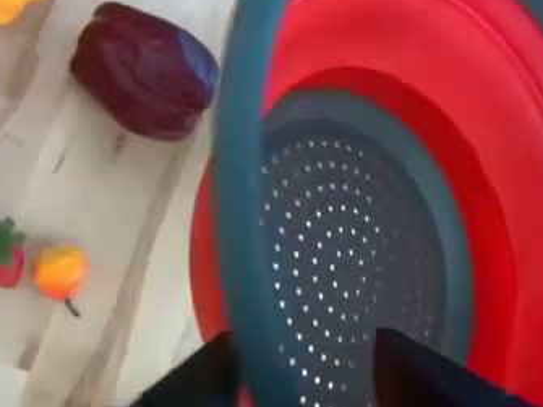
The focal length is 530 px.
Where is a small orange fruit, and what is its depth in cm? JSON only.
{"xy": [62, 263], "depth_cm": 29.7}
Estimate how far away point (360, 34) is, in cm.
17.3
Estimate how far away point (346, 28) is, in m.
0.168
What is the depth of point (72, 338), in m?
0.326
